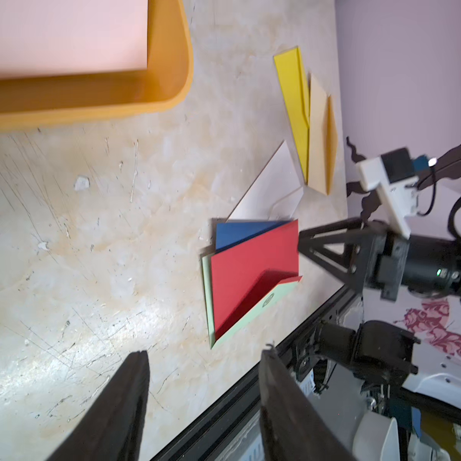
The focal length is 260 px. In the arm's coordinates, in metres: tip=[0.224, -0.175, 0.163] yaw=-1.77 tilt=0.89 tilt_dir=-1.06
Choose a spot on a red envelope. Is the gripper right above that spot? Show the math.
Red envelope: at (258, 264)
Where the gripper would land: (67, 297)
Gap right in the image ≈ 0.258 m
Gap up in the image ≈ 0.008 m
Image right, in the arm's axes = (cos(yaw), sin(yaw)) = (cos(-1.77), sin(-1.77)) = (-0.198, -0.980)
Image up, in the arm's axes = (-sin(yaw), cos(yaw)) = (0.980, -0.198)
Move = gap right × image right + gap up × image up = 0.258 × (-0.198, -0.980) + 0.008 × (0.980, -0.198) = (-0.043, -0.254) m
Target = tip + move = (0.224, -0.175) + (-0.043, -0.254) = (0.181, -0.429) m
Length of the move = √((-0.043)² + (-0.254)²) = 0.258 m
Lined up (within 0.02 m)? 0.258 ≥ 0.02, so no
